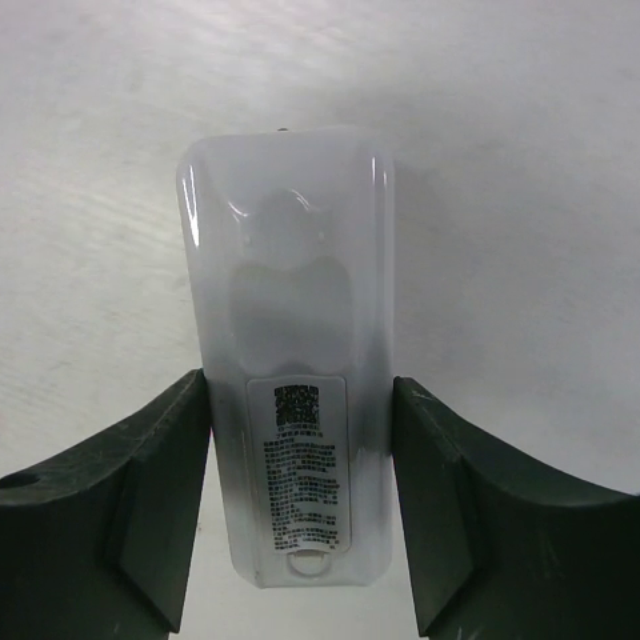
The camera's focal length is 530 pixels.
Q: open gripper how much for the QR-code label near (296, 426)? Roughly is fine. Tell me briefly.
A: About 0.02 metres.
